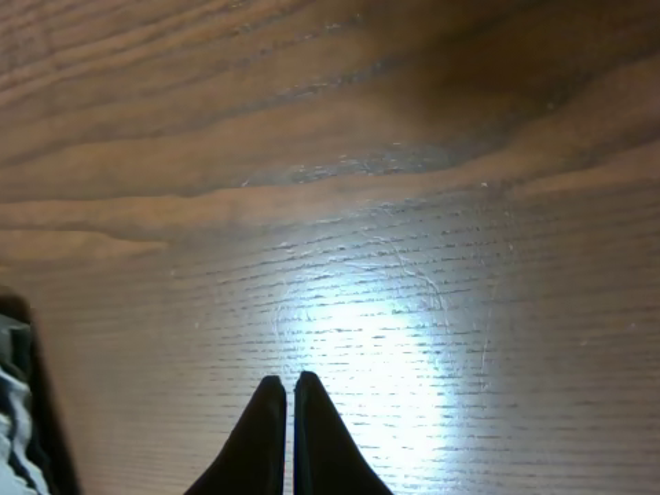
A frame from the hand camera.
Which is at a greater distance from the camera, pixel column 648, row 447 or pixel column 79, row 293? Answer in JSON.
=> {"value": "pixel column 79, row 293"}
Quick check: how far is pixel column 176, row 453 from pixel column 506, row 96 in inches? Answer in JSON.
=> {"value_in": 9}
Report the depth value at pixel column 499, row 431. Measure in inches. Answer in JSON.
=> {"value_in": 7}
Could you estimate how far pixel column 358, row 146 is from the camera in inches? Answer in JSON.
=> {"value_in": 6}
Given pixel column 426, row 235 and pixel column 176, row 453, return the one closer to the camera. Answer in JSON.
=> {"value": "pixel column 426, row 235"}
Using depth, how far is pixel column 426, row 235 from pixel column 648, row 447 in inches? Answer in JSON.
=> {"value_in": 4}
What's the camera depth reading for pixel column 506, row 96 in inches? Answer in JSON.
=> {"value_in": 6}
